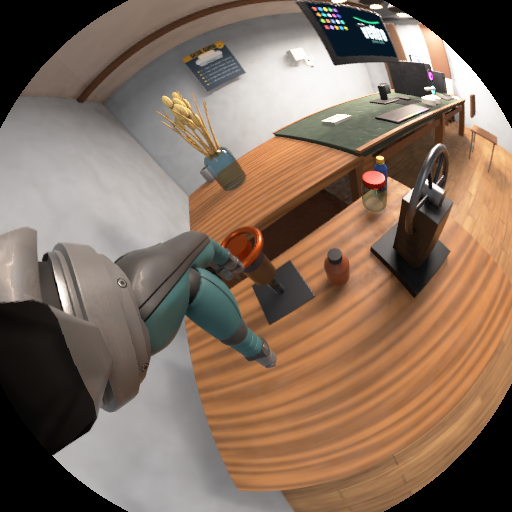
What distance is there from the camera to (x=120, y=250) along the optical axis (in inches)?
36.34

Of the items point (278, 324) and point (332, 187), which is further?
point (332, 187)

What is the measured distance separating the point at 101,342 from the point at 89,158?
1.951m

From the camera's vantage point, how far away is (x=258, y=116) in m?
2.624

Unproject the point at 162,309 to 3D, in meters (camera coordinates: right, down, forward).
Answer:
(-0.035, 0.020, 0.056)

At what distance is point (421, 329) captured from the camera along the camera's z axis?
0.847 ft

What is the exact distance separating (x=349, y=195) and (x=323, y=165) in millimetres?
942

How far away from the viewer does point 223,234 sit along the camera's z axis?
853 millimetres

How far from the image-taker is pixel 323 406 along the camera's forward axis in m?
0.285

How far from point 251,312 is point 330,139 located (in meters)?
1.101

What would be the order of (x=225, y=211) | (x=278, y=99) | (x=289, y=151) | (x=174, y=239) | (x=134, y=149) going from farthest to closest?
(x=278, y=99), (x=134, y=149), (x=289, y=151), (x=225, y=211), (x=174, y=239)

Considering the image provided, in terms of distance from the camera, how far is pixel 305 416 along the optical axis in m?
0.286

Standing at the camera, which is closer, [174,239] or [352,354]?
[174,239]

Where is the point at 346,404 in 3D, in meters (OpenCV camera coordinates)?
(0.216, 0.355, 0.261)

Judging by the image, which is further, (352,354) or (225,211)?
(225,211)

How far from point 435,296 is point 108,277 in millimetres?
580

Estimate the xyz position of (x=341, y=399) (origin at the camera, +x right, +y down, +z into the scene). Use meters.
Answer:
(0.206, 0.345, 0.276)

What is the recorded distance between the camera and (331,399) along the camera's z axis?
287 mm

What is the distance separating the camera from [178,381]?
28.35 inches

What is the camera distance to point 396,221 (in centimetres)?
43.8

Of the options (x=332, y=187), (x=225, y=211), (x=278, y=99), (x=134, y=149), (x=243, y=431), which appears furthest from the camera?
(x=278, y=99)

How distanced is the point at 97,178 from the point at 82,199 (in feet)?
1.259

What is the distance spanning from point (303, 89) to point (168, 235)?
3.936 m
